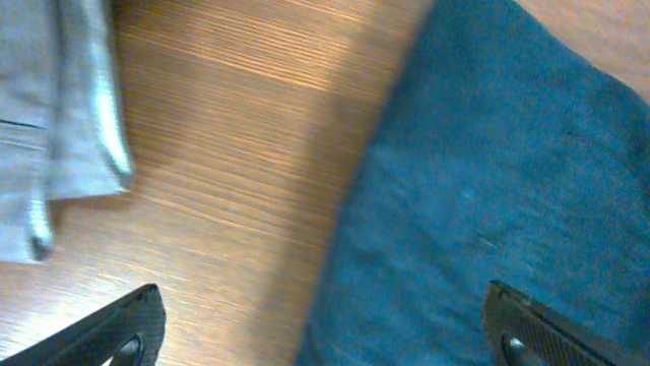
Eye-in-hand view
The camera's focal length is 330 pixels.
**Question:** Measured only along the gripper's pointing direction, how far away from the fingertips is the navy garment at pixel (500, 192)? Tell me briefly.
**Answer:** Approximately 12.4 centimetres.

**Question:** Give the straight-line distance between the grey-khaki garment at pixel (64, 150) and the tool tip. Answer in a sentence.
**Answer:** The gap is 17.8 centimetres.

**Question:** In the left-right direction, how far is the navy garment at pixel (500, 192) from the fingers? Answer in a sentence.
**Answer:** I'd say 11.7 centimetres to the right.

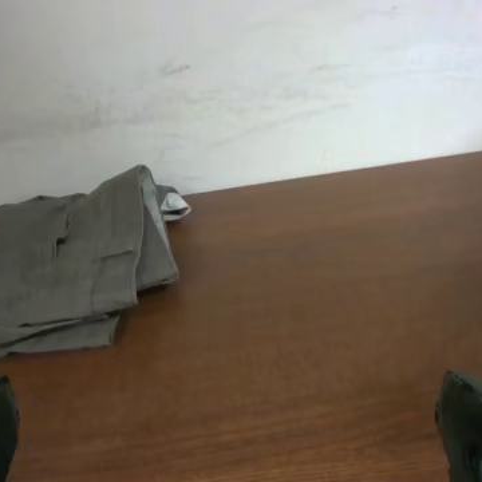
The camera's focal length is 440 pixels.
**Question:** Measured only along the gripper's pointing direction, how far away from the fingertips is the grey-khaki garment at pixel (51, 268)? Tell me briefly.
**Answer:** Approximately 29.5 centimetres.

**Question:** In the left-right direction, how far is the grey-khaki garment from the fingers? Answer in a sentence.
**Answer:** I'd say 17.3 centimetres to the left.

